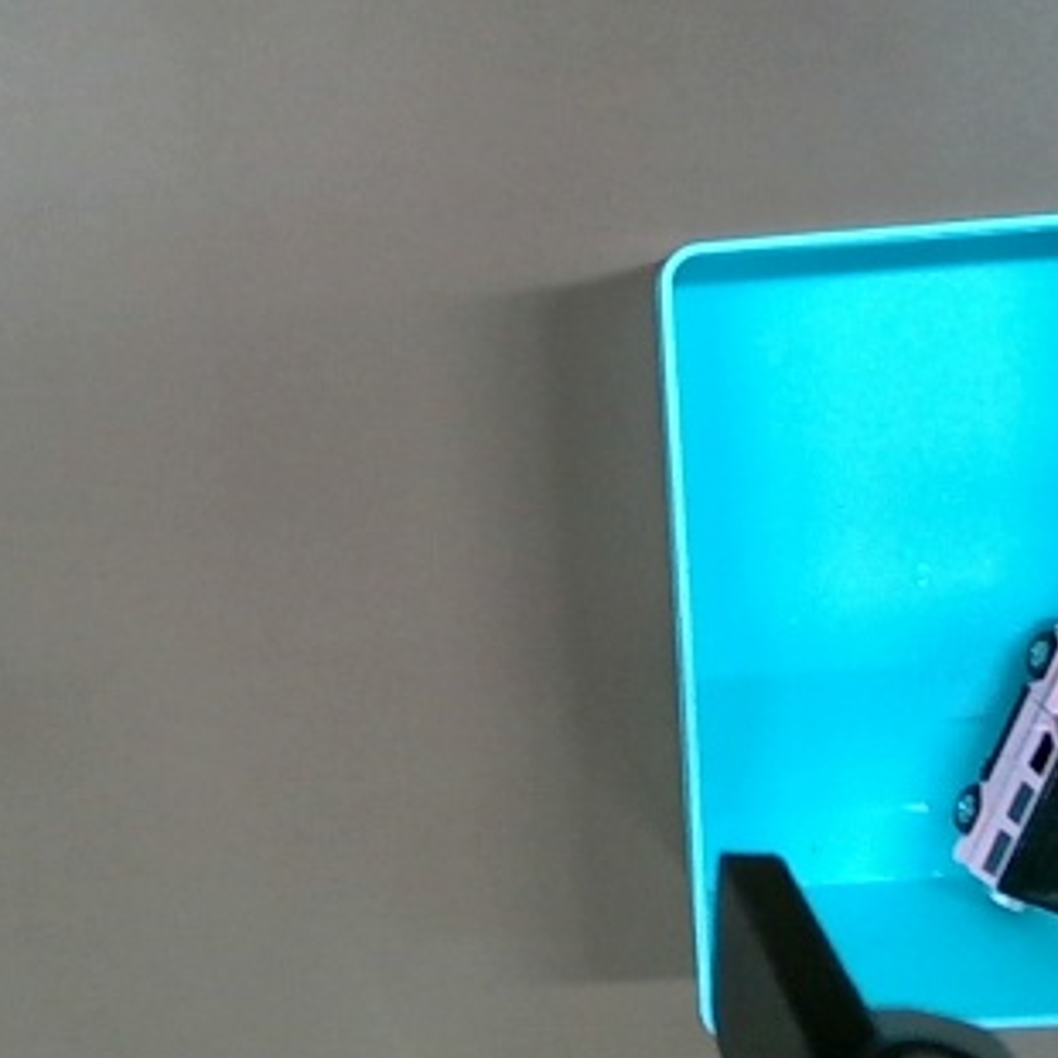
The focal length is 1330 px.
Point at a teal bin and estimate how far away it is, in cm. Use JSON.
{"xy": [953, 438], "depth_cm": 58.8}
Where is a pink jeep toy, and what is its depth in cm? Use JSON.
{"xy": [1046, 820], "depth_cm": 55.6}
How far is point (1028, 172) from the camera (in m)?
0.568
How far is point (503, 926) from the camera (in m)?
0.630
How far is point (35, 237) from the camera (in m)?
0.592
